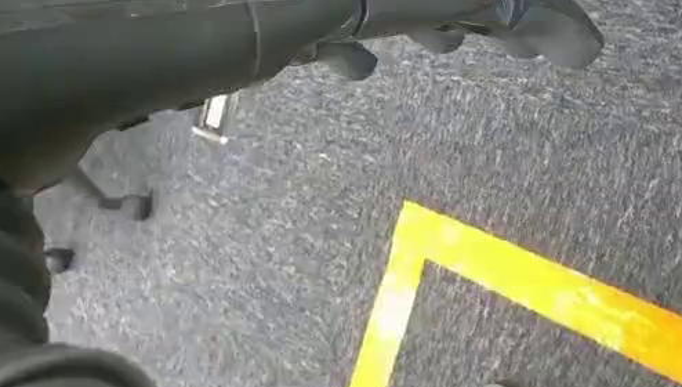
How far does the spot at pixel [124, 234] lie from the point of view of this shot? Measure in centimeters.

122 cm.

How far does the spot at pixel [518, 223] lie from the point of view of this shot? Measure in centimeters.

63 cm.

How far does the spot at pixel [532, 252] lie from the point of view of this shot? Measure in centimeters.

61 cm.

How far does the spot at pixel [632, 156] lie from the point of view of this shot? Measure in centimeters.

54 cm.

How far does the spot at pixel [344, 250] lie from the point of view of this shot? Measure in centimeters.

81 cm.

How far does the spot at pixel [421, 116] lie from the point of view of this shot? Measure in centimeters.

73 cm.

